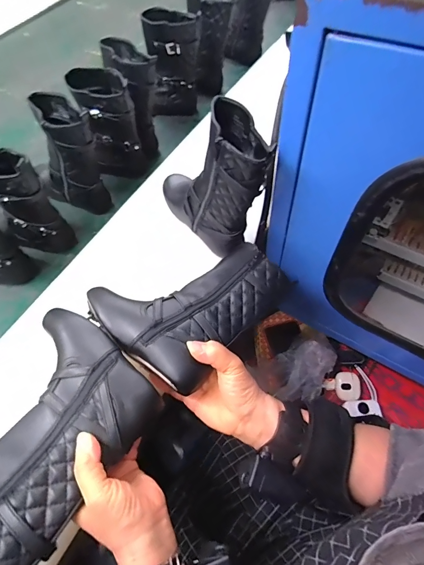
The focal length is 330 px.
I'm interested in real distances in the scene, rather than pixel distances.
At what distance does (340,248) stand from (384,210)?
0.098 m

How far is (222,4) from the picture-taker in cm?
70.6

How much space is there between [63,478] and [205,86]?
0.893 meters

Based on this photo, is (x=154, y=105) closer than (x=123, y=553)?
No

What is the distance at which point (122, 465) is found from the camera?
13.25 inches

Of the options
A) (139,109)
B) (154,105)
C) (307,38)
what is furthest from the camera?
(154,105)

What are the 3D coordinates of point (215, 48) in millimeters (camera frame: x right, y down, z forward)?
(8, -555, 784)

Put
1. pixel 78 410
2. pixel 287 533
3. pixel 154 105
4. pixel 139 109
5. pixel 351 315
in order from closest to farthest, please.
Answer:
pixel 78 410 < pixel 287 533 < pixel 351 315 < pixel 139 109 < pixel 154 105

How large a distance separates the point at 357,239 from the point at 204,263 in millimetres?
219

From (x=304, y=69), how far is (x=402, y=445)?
39.1cm

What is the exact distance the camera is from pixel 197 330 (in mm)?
383

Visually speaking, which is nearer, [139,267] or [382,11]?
[382,11]

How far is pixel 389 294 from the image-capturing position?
673 millimetres

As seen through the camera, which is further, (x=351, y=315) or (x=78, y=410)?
(x=351, y=315)

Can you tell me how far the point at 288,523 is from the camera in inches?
17.16

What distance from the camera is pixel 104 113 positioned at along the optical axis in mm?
558

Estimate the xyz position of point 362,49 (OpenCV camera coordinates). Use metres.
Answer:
(0.118, -0.184, 0.260)

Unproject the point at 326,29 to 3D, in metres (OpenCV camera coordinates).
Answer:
(0.091, -0.202, 0.263)

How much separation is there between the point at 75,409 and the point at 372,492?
313 mm

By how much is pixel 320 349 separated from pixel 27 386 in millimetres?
470

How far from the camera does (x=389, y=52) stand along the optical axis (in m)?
0.252

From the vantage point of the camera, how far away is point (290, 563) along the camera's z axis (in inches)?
14.95

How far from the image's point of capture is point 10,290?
0.567m
